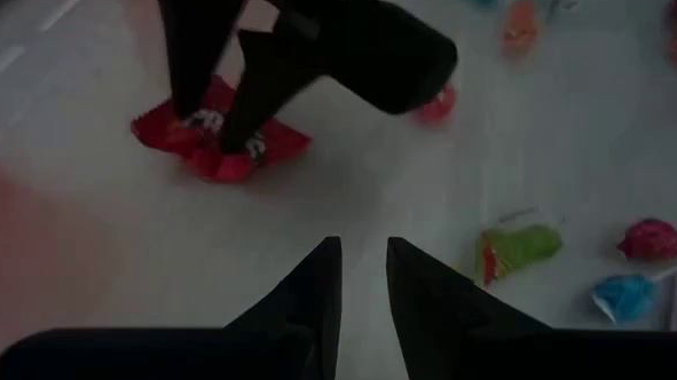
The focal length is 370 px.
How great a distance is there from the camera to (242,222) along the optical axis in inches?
7.54

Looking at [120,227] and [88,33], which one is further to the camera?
[88,33]

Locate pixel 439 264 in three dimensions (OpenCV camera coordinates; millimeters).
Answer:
(23, 17, 86)

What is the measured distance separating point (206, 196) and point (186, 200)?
0.035 ft

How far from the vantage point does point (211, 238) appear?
18.6 cm

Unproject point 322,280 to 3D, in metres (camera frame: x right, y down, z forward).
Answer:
(-0.003, 0.019, 0.076)

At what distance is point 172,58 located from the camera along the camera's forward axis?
0.19 meters

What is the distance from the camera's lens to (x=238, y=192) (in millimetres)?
200

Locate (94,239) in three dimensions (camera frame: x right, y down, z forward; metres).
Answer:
(-0.121, 0.025, 0.181)

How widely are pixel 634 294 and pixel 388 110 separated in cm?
14.1

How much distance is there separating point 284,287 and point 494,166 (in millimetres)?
182

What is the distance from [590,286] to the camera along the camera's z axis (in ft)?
0.61

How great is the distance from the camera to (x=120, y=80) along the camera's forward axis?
0.774 feet

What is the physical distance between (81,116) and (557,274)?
0.922 ft

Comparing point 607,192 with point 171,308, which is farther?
point 607,192

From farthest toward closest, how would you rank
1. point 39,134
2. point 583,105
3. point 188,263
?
1. point 583,105
2. point 39,134
3. point 188,263

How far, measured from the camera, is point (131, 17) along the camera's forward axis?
268 millimetres

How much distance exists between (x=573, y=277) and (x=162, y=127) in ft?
0.75

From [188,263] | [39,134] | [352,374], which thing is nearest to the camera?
[352,374]

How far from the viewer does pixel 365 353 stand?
0.534 ft

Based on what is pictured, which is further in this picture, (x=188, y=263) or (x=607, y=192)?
(x=607, y=192)

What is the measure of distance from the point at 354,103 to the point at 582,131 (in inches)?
5.83

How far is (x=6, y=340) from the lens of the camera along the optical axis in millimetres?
156
